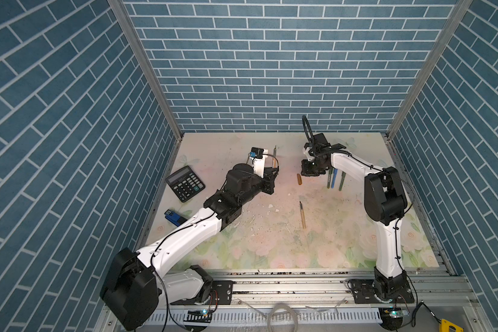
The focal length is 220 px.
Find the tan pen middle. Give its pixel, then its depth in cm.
(301, 209), 94.9 cm
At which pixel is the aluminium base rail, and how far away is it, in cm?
(283, 298), 74.6 cm
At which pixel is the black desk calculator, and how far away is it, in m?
(184, 182), 1.007 m
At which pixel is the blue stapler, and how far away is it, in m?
(170, 215), 0.892 m
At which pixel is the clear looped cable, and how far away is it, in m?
(287, 306), 0.740 m
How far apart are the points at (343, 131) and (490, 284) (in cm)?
81.4
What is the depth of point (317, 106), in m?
1.128
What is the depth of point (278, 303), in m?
0.748
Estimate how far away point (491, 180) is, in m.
0.689
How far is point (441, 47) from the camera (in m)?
0.881
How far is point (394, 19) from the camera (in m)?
0.824
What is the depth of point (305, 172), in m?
0.903
